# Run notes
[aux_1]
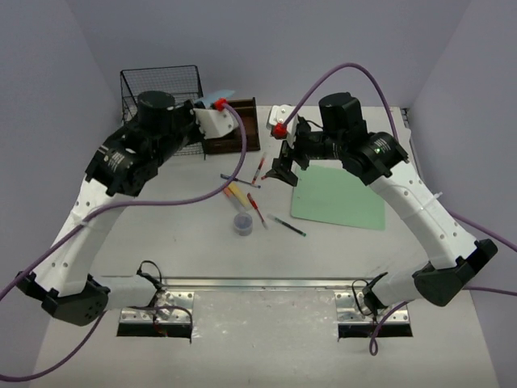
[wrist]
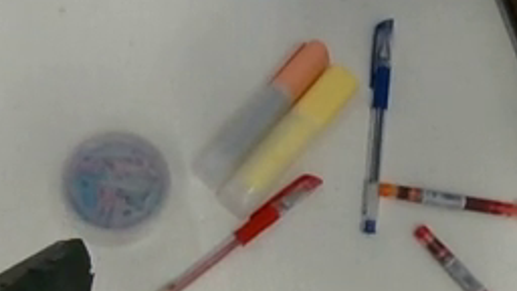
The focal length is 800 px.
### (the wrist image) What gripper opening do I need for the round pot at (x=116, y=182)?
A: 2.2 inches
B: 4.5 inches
A: 2.2 inches

